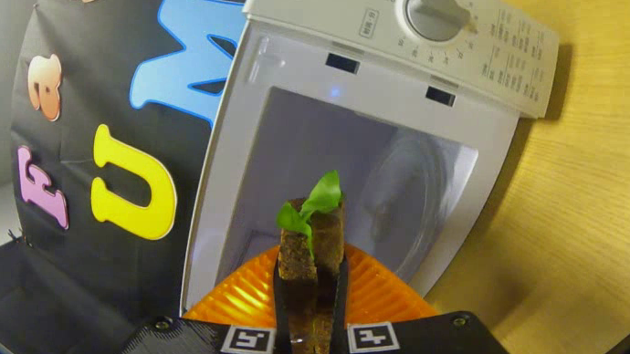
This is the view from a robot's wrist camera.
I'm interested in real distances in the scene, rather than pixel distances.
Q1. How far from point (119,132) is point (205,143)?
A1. about 25.4 centimetres

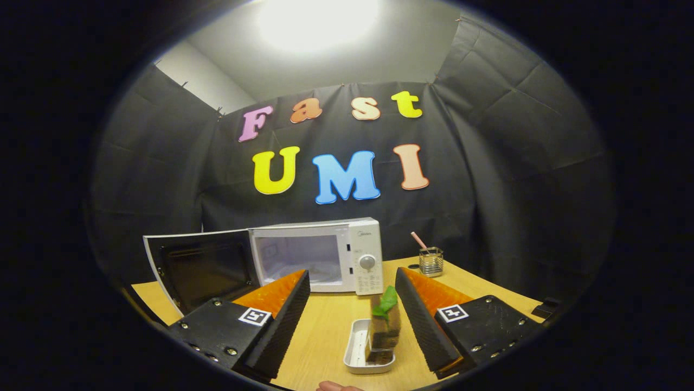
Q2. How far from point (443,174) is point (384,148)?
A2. about 36.1 centimetres

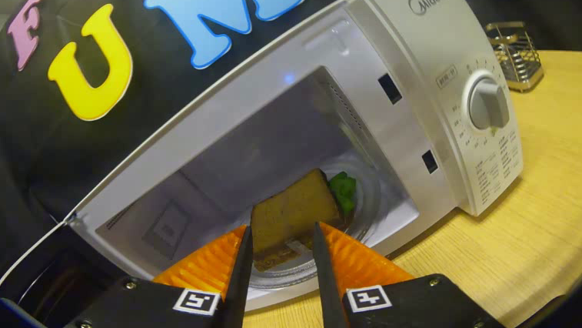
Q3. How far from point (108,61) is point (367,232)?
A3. about 72.6 centimetres

